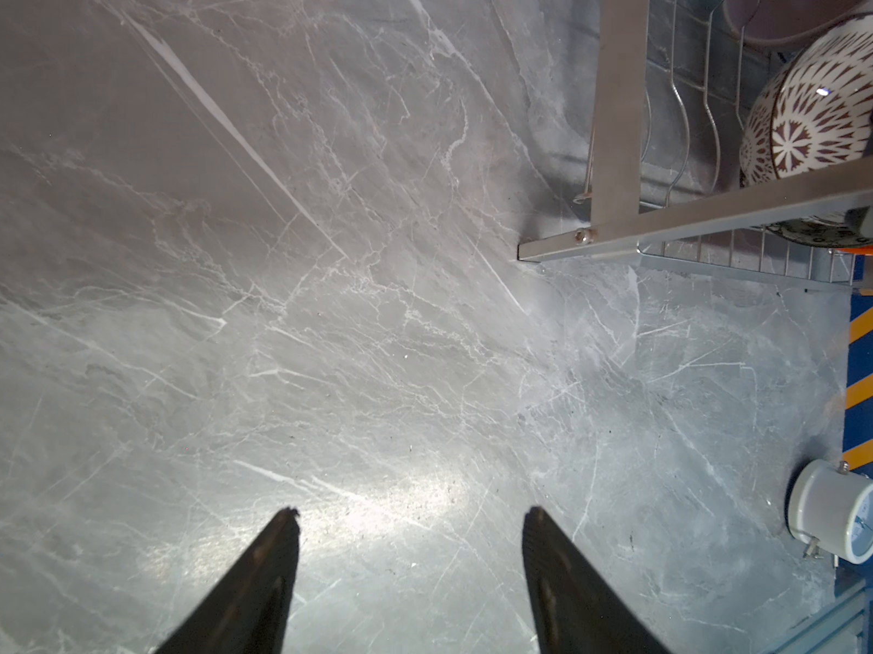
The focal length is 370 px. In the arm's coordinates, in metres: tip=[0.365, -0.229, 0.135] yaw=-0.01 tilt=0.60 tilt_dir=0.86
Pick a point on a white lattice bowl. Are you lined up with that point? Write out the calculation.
White lattice bowl: pixel (808, 116)
Going straight down, the gripper lands at: (328, 414)
Error right in the picture ≈ 0.336 m
Error up in the picture ≈ 0.184 m
Picture right, in the arm's axes = (cos(yaw), sin(yaw)) = (cos(-0.01), sin(-0.01)) = (1.000, -0.010)
Picture up, in the arm's axes = (-sin(yaw), cos(yaw)) = (0.010, 1.000)
Move = error right * picture right + error up * picture up = 0.336 * (1.000, -0.010) + 0.184 * (0.010, 1.000) = (0.338, 0.181) m
New position = tip + move = (0.365, -0.229) + (0.338, 0.181) = (0.703, -0.048) m
Length of the move = sqrt(0.338^2 + 0.181^2) = 0.383 m
Lined up (within 0.02 m)? 0.383 >= 0.02, so no
